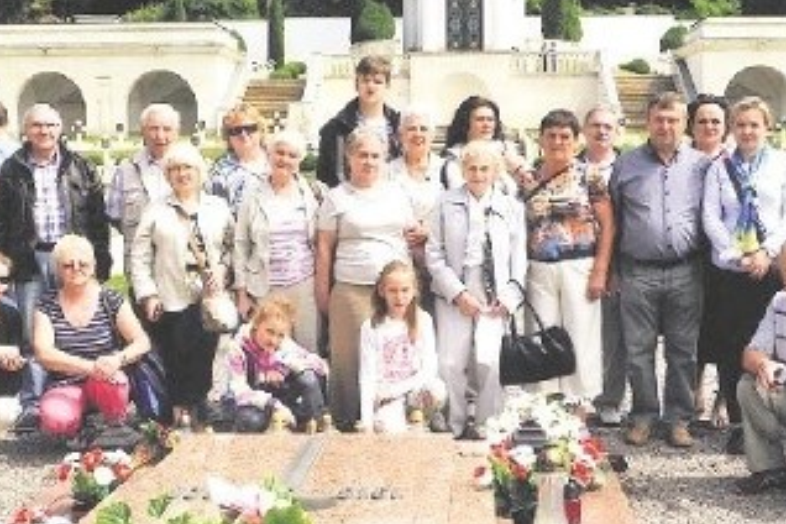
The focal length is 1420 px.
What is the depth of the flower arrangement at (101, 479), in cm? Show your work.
Opposite edges: (66, 461), (138, 461)
True span ≈ 27.3 cm
Apparent span = 138 - 66 = 72 px
Distance from the camera = focal length × true span / apparent span = 1420 × 27.3 / 72 = 538.4 cm
